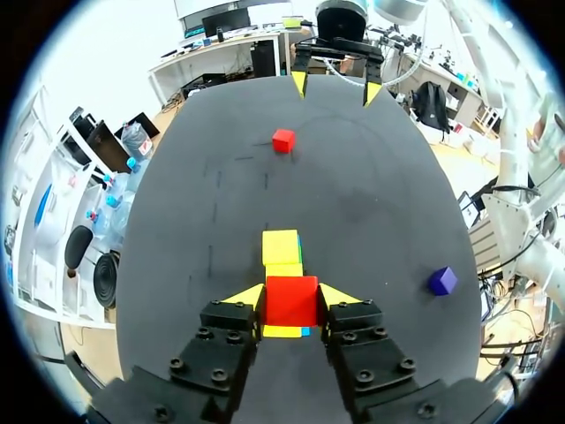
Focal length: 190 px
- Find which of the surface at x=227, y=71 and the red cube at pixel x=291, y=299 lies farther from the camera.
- the surface at x=227, y=71
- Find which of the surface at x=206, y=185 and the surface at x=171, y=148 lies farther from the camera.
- the surface at x=171, y=148
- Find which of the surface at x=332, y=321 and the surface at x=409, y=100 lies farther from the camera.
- the surface at x=409, y=100
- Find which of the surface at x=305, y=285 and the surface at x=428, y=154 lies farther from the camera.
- the surface at x=428, y=154
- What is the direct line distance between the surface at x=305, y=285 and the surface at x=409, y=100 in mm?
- 2045 millimetres
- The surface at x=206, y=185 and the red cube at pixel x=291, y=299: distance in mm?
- 272 millimetres
